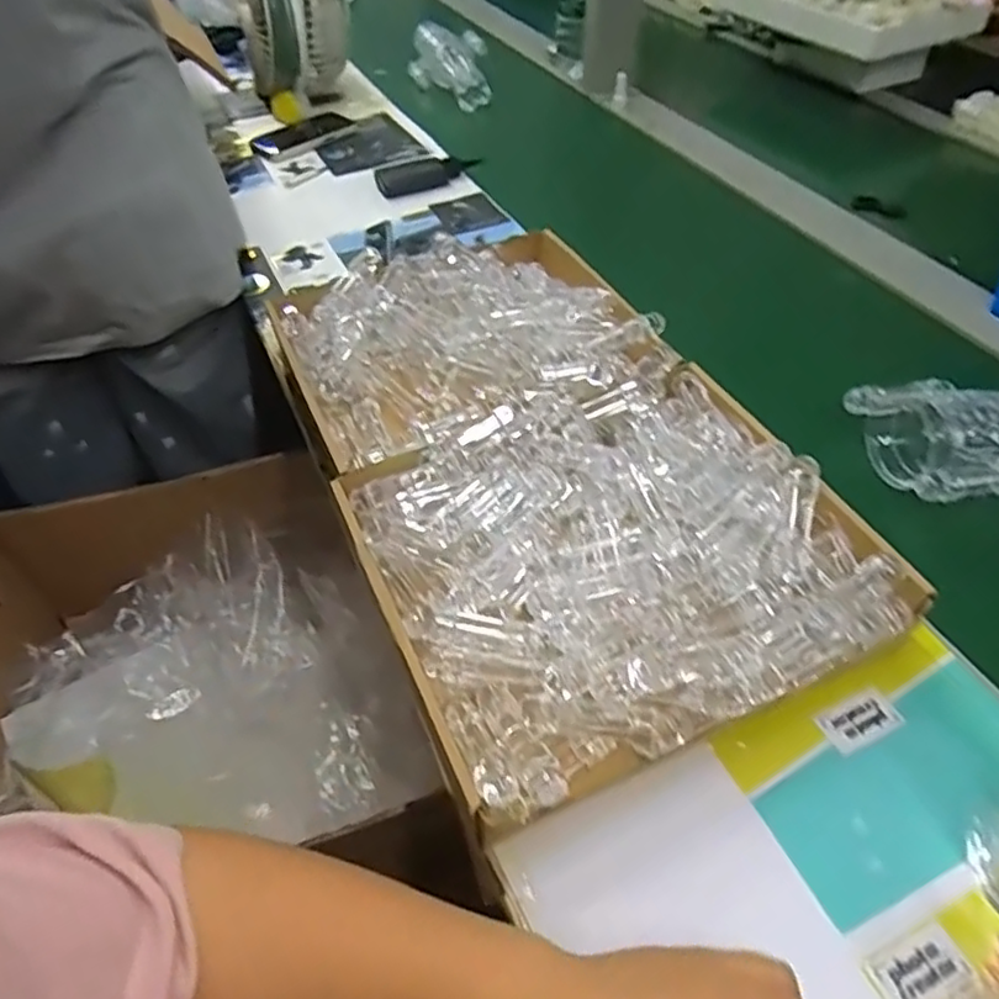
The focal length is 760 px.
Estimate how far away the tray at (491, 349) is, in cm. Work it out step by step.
Edges: (317, 430), (662, 324)
True size ≈ 32.5 cm
Size in pixels = √((662 - 317)² + (430 - 324)²) = 361 px
Depth = focal length × true size / size in pixels = 760 × 32.5 / 361 = 68.4 cm
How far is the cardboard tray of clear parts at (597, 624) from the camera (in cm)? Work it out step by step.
Edges: (406, 663), (814, 464)
True size ≈ 31.1 cm
Size in pixels = √((814 - 406)² + (663 - 464)²) = 454 px
Depth = focal length × true size / size in pixels = 760 × 31.1 / 454 = 52.1 cm
